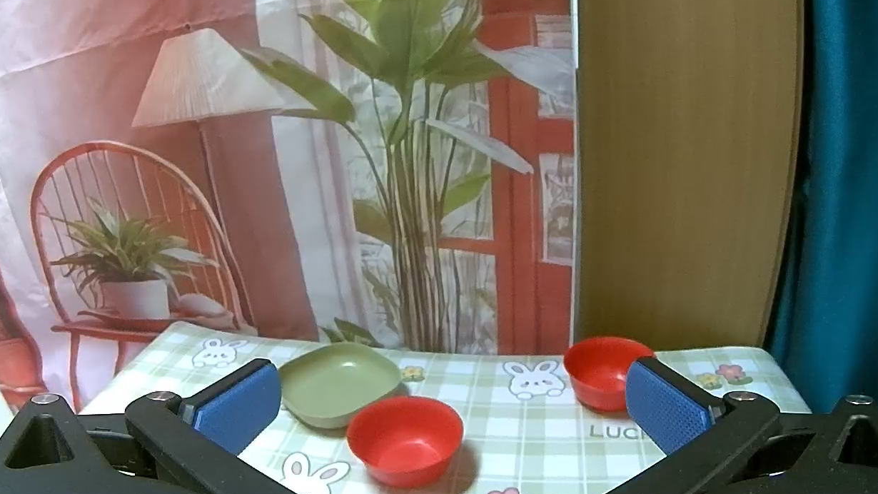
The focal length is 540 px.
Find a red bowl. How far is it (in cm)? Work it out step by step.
Pixel: (404, 438)
Edges: (347, 442), (461, 442)
Apparent size = 461 − 347 = 114 px
Real size ≈ 11.7 cm
Depth = focal length × real size / apparent size = 540 × 11.7 / 114 = 55.4 cm
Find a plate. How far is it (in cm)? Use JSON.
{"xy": [325, 387], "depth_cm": 64.5}
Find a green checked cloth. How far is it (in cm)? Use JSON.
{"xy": [542, 448], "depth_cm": 54.5}
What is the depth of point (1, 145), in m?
0.68
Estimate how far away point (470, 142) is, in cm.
67.3
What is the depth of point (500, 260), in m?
0.73
